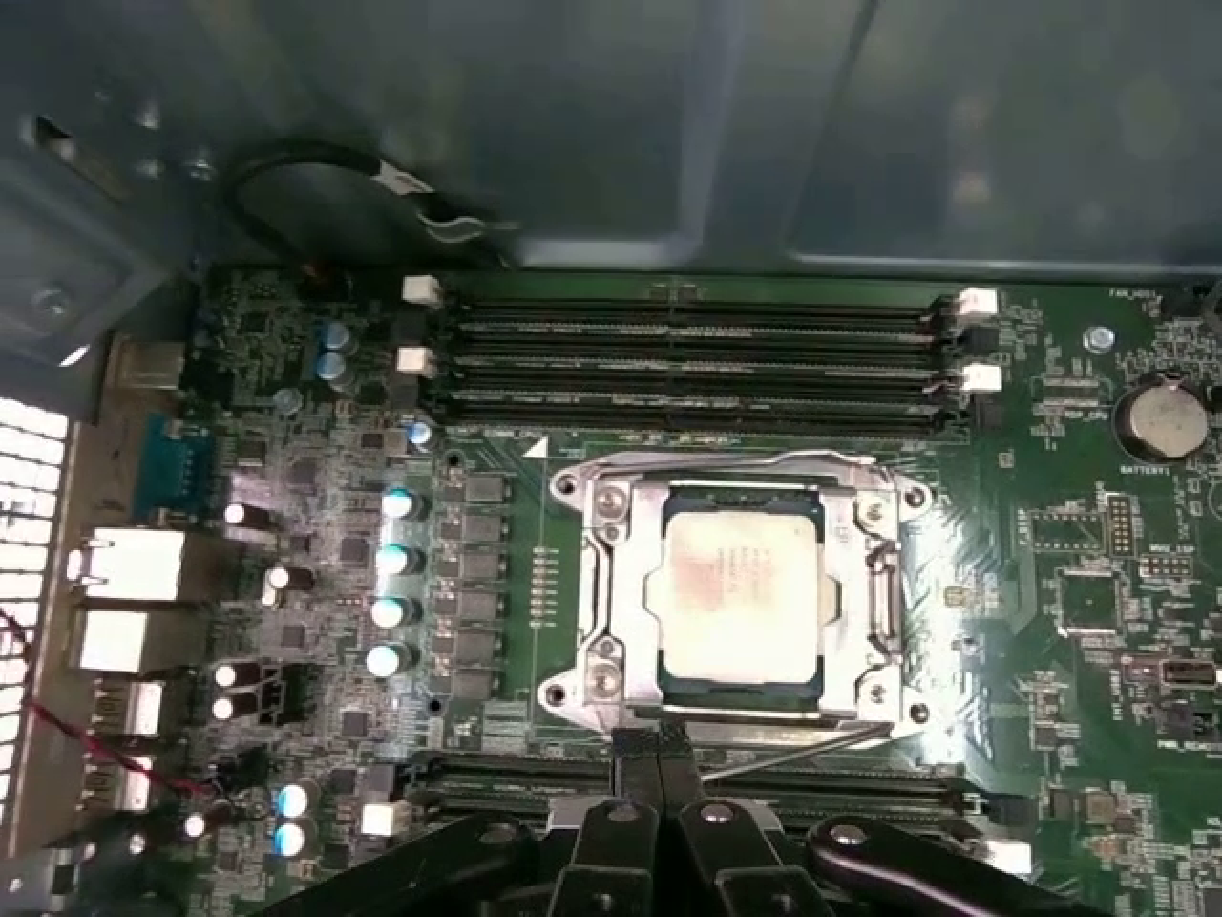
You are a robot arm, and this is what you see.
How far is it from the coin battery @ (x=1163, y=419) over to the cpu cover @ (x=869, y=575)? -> 3.5 in
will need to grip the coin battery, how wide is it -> 0.9 in
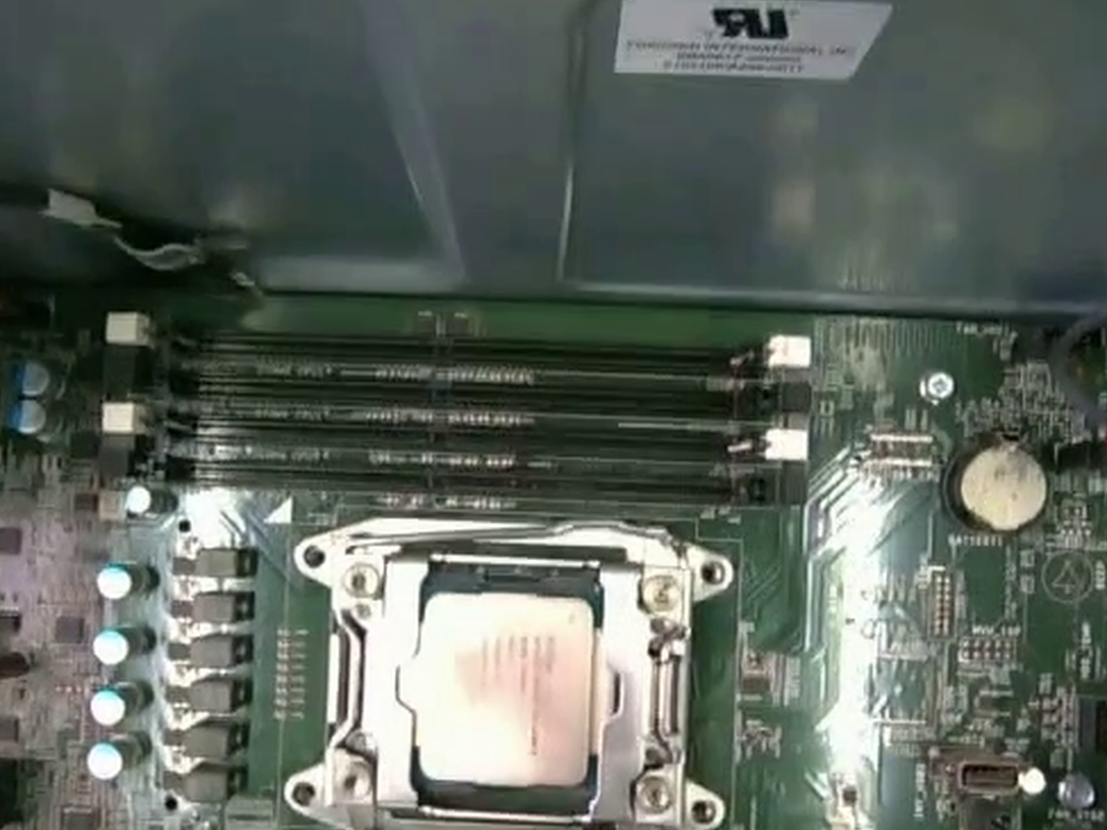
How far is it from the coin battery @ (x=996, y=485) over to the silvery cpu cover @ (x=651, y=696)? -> 3.7 in
